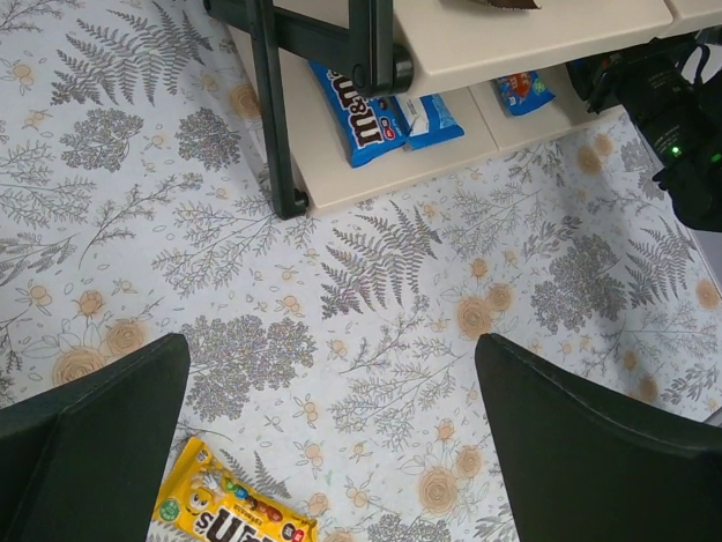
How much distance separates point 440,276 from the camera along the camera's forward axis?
0.516 meters

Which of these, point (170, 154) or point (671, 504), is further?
point (170, 154)

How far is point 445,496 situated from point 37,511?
44.6 centimetres

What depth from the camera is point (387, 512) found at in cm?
43.8

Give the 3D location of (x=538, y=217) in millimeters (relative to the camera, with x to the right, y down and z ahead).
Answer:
(206, -62, 585)

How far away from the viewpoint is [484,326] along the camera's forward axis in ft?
1.713

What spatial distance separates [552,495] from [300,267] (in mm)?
378

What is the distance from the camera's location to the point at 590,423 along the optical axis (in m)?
0.084

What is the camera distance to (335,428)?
0.439 metres

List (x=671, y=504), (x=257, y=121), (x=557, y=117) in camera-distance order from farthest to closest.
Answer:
1. (x=557, y=117)
2. (x=257, y=121)
3. (x=671, y=504)

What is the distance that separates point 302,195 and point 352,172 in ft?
0.183

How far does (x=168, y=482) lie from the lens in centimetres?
37.5

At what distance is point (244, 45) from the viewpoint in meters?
0.479

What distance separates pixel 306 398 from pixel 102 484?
35.1cm

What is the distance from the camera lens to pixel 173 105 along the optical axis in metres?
0.452

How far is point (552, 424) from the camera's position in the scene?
9.8cm

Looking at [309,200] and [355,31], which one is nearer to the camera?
[355,31]

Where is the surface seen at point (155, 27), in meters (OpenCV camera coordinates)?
(-0.195, -0.232, 0.464)

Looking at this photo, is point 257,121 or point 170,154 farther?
point 257,121

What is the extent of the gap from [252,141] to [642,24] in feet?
1.072

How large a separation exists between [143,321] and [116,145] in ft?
0.517

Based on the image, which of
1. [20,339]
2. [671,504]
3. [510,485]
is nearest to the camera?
[671,504]

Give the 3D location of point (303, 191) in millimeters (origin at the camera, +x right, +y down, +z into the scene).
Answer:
(-54, -74, 461)
